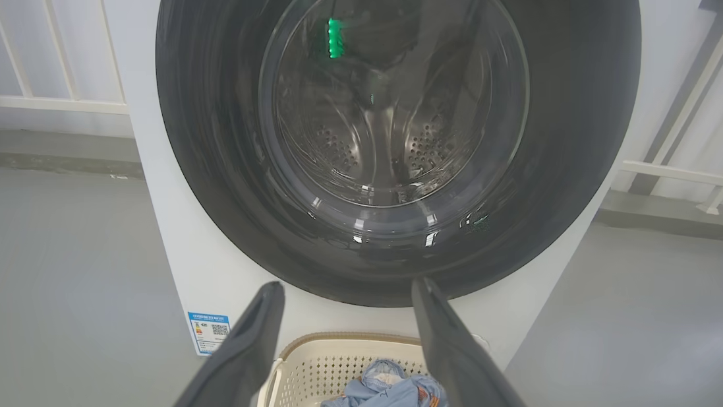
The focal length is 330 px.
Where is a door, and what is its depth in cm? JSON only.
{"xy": [562, 165], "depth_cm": 34.2}
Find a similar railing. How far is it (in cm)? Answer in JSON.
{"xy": [29, 101], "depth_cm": 101.5}
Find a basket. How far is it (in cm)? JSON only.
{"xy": [325, 376], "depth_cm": 53.4}
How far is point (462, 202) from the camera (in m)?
0.413
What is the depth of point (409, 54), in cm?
34.5
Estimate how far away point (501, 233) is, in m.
0.389
